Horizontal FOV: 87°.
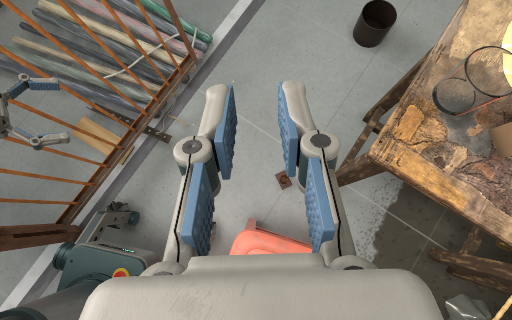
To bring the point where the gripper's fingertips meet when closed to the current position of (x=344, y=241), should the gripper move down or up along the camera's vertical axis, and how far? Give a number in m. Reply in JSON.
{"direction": "down", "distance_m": 0.045}

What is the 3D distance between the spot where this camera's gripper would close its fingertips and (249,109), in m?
1.14

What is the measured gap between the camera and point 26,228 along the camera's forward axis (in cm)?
88.3

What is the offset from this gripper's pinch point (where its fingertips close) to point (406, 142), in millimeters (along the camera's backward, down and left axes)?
(-335, -10, -261)

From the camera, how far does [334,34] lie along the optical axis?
1.31 meters

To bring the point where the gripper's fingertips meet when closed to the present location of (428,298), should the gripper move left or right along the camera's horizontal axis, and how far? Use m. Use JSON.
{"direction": "right", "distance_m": 0.032}

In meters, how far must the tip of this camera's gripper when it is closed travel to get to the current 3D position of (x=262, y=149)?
1.08

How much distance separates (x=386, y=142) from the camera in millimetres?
471

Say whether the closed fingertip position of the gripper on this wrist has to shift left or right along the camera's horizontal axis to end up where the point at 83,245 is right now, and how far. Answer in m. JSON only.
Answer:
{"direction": "left", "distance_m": 0.501}

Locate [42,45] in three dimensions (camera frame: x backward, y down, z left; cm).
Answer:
(-133.3, -56.5, 105.3)

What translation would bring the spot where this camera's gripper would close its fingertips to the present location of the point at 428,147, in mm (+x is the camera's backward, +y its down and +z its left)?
(-332, -1, -297)

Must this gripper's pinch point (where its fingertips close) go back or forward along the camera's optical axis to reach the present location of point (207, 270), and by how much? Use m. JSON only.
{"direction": "back", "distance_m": 0.074}

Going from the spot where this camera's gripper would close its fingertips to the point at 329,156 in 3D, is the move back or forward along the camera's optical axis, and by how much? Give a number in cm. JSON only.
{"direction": "back", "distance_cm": 3.7}

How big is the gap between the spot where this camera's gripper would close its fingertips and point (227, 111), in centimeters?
1.9

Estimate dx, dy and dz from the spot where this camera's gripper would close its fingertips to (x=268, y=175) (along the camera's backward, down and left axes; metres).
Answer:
(-1.057, 0.088, -0.055)

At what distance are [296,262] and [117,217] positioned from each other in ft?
3.64

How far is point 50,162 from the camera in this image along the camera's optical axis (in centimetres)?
124.7

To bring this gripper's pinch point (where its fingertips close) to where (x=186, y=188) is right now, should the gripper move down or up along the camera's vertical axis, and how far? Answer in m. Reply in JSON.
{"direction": "down", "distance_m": 0.030}

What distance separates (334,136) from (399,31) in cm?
148.9

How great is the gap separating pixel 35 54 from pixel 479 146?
5.940ft
